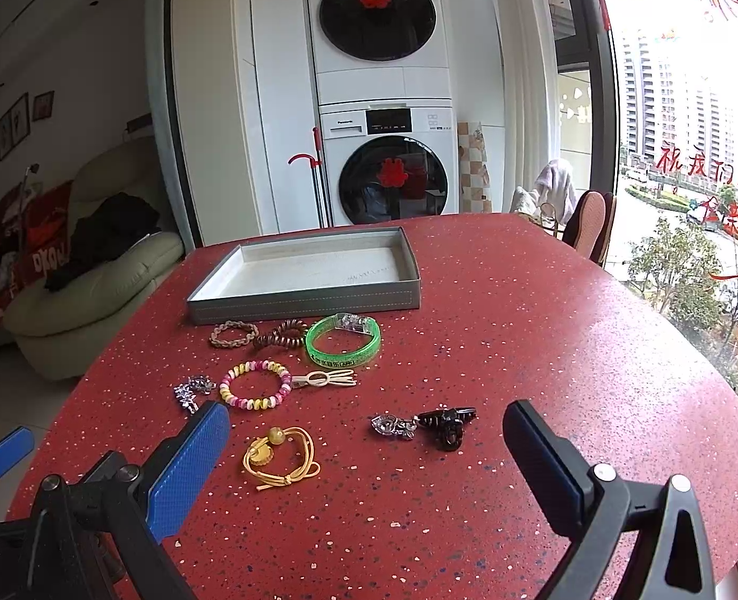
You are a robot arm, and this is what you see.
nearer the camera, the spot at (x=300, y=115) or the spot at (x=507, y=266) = spot at (x=507, y=266)
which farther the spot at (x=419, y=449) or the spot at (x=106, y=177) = spot at (x=106, y=177)
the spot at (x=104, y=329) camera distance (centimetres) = 90.6
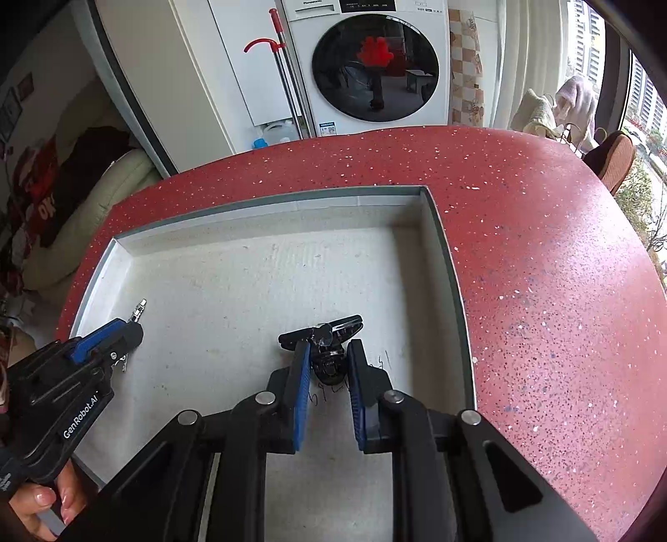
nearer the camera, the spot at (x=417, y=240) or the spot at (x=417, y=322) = spot at (x=417, y=322)
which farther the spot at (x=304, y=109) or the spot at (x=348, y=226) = spot at (x=304, y=109)
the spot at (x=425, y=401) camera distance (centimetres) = 11.0
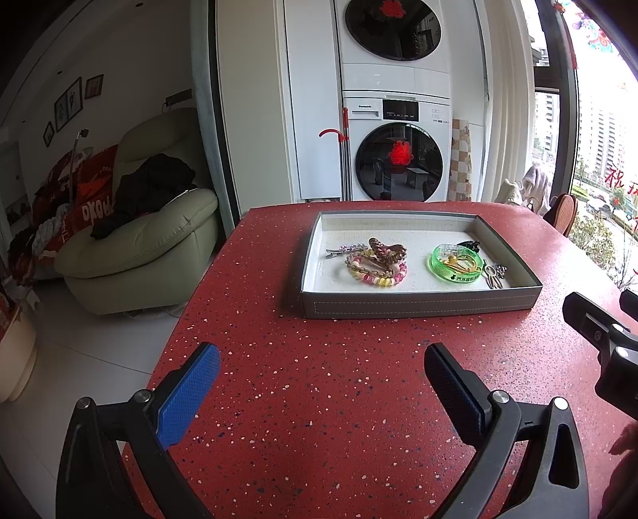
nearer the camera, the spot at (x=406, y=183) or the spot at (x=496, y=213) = spot at (x=496, y=213)
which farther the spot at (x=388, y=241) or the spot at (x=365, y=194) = spot at (x=365, y=194)
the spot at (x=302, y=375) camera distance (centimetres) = 20.2
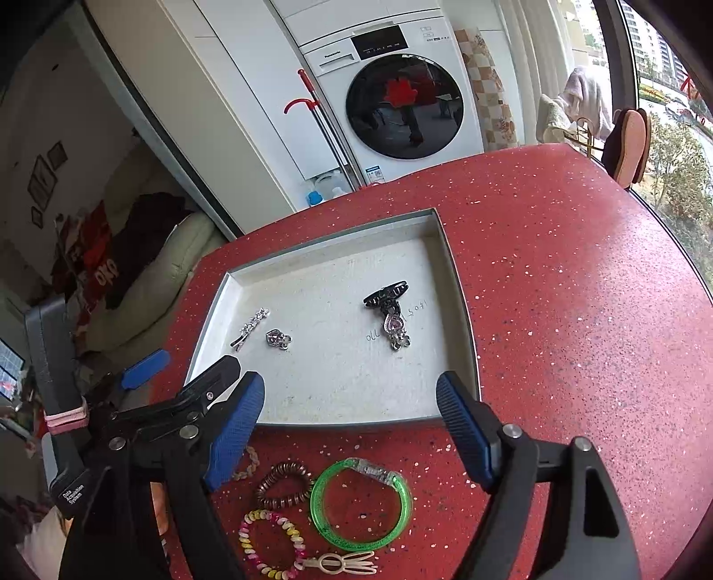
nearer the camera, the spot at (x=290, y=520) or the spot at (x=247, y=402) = spot at (x=247, y=402)
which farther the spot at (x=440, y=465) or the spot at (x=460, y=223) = spot at (x=460, y=223)
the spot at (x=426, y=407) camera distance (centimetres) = 19.0
